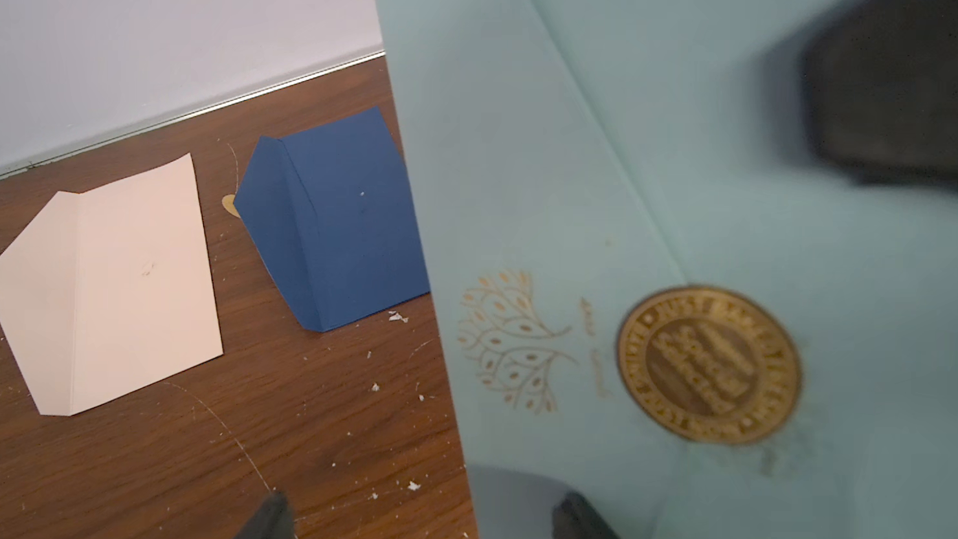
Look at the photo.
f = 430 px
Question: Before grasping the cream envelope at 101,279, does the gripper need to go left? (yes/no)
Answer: Yes.

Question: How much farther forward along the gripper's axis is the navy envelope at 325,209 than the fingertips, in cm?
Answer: Around 30.2 cm.

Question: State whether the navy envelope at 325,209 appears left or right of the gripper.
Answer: Left.

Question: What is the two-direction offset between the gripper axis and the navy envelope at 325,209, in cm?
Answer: Left by 8.3 cm, down by 5.4 cm.

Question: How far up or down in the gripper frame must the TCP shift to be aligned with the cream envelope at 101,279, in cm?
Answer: Down by 9.7 cm.

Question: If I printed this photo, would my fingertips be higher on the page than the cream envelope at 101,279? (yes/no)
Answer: No.

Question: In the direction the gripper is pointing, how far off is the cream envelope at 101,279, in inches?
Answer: Around 10.3 in.

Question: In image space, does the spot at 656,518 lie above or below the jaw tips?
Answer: Below.

